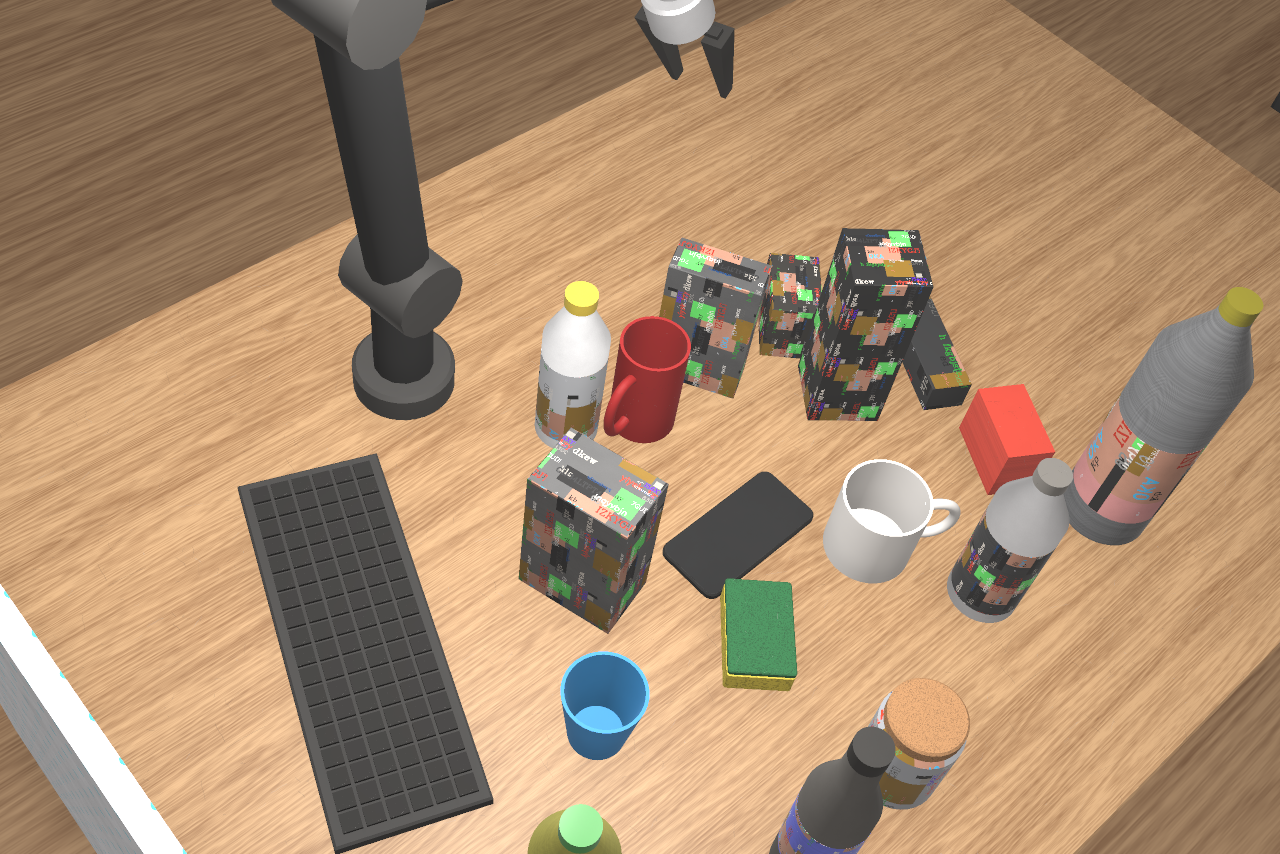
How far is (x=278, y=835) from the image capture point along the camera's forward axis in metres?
1.115

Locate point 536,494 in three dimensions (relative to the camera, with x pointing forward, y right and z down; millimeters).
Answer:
(1155, -85, 55)

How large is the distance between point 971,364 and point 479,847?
0.726 metres

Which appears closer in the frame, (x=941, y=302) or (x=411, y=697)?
(x=411, y=697)

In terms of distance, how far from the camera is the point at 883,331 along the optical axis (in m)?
1.315

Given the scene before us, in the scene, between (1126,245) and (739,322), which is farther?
(1126,245)

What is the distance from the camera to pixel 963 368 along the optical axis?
143.9cm

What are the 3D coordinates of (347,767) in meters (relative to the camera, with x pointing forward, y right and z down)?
(1.139, -0.237, 0.276)

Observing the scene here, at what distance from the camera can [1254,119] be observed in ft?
9.118

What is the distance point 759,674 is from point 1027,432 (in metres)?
0.374

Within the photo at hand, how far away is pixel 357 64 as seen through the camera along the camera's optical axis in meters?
0.979

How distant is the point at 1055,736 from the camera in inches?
48.96

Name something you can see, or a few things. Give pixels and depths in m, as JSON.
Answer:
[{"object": "bottle", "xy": [572, 367], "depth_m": 1.263}, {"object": "box", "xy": [789, 304], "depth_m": 1.414}]

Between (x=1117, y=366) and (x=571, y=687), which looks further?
(x=1117, y=366)

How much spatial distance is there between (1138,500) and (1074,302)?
328mm

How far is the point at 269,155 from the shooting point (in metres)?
2.414

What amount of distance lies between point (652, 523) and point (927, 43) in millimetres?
925

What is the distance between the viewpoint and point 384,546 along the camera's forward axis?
49.79 inches
